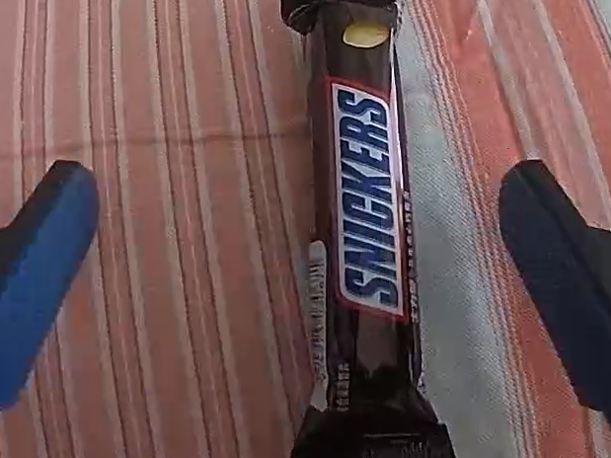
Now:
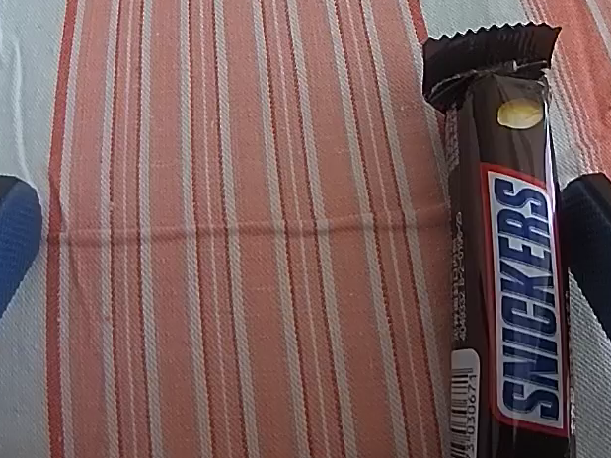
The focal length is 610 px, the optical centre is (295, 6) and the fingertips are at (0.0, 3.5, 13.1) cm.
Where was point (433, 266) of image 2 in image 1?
[294, 169]
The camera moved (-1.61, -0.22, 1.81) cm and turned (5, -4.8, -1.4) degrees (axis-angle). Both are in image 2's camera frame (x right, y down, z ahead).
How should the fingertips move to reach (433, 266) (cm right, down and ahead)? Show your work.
Same point in image 1: (294, 169)
Lens distortion: too large to triangulate
Estimated depth ~ 10.4 cm
Right of the camera ~ 2.6 cm
Down from the camera ~ 4.8 cm
From the fingertips = (right, down, depth) - fingertips = (2.6, 4.8, 10.4) - (0.0, 3.5, 13.1) = (2.6, 1.3, -2.7) cm
Between the fingers? maybe
